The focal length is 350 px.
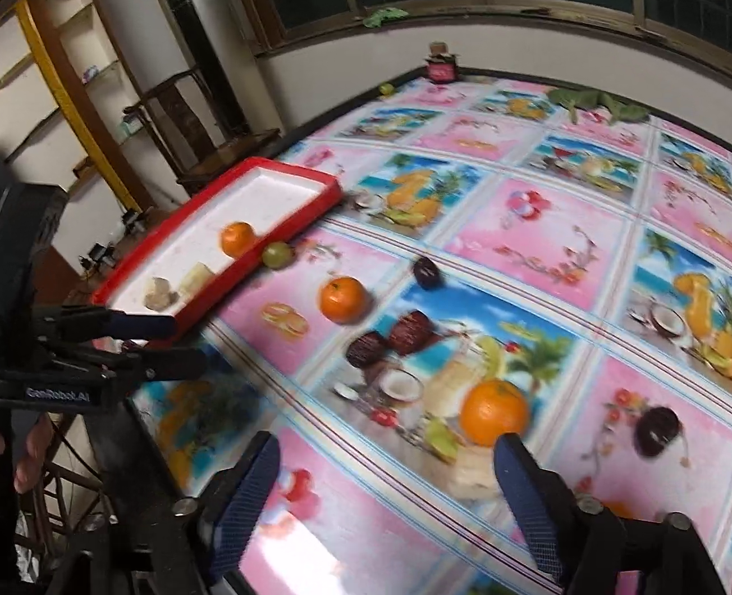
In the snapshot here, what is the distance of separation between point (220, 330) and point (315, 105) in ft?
6.518

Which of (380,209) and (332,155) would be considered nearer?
(380,209)

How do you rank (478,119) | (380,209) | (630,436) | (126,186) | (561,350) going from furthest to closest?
(126,186) > (478,119) > (380,209) > (561,350) > (630,436)

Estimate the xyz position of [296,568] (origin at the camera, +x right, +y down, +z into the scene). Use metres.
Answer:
(-0.041, 0.145, 0.143)

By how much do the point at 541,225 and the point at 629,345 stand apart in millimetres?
128

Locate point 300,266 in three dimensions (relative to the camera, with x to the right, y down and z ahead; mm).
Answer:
(-59, -28, 305)

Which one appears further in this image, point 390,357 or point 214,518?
point 390,357

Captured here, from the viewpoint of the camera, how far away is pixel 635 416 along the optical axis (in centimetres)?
14.7

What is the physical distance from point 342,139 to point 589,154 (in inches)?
13.31

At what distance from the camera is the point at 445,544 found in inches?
5.39

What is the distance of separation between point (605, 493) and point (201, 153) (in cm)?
195.7

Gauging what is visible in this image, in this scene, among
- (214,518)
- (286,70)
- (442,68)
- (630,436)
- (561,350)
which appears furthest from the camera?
(286,70)

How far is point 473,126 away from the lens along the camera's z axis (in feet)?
1.369

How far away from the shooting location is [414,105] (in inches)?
20.30

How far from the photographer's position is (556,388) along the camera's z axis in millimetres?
175

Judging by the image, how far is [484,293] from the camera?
233 millimetres

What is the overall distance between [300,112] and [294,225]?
202.5 cm

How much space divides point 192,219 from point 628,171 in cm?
54.9

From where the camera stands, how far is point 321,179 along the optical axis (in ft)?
1.169

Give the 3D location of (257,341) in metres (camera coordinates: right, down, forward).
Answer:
(-0.084, 0.033, 0.259)

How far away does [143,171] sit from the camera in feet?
5.592

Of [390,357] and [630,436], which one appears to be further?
[390,357]

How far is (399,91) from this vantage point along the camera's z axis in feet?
1.953
